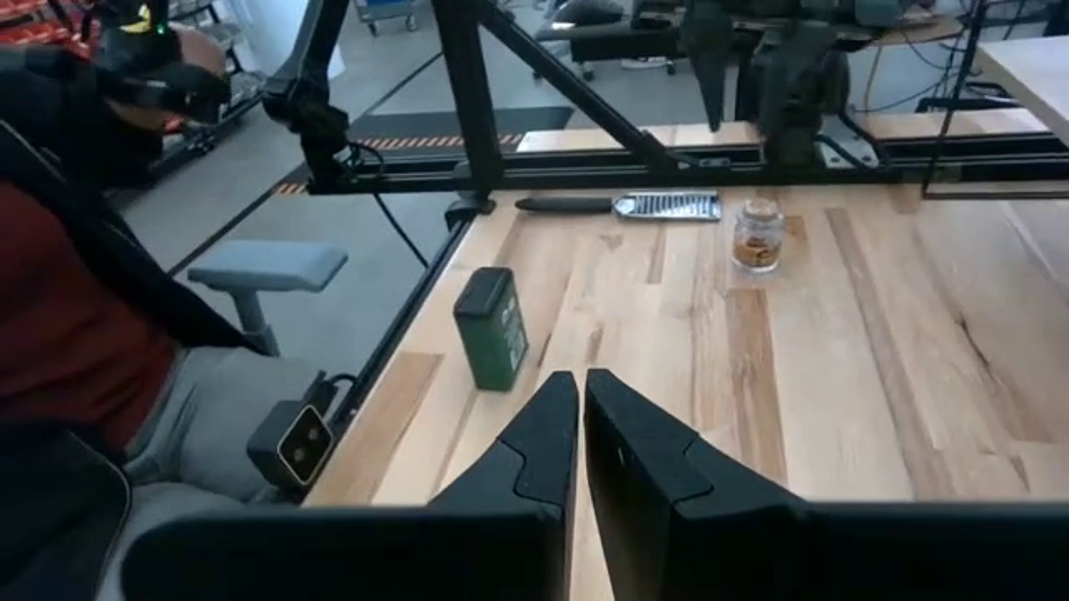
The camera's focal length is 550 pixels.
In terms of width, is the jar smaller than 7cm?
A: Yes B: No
A
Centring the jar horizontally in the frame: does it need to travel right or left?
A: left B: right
A
